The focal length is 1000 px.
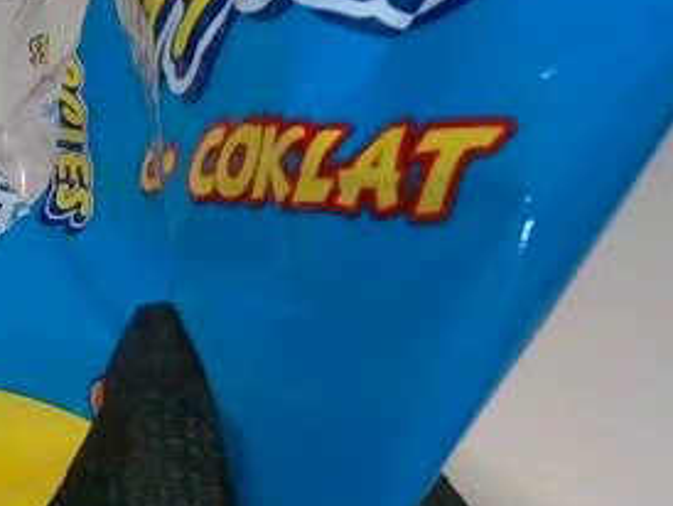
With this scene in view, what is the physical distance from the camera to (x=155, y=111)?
10.8 centimetres

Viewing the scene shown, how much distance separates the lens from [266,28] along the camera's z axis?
87 mm

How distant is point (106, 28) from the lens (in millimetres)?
133

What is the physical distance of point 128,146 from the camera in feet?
0.419

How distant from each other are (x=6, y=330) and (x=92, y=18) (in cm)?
4.5

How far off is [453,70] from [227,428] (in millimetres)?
31

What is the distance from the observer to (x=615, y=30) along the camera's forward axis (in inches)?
2.72

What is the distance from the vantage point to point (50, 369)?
0.120 metres

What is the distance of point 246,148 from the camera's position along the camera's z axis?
8.5 cm

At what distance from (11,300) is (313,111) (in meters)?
0.069

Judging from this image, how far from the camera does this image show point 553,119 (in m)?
0.068

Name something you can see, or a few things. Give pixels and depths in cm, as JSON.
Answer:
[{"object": "bag", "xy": [364, 60], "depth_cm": 7.7}]

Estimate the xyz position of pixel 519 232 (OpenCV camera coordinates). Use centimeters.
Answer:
(1.1, -0.1, 6.6)

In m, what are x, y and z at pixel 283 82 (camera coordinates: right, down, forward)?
(-0.005, -0.014, 0.083)
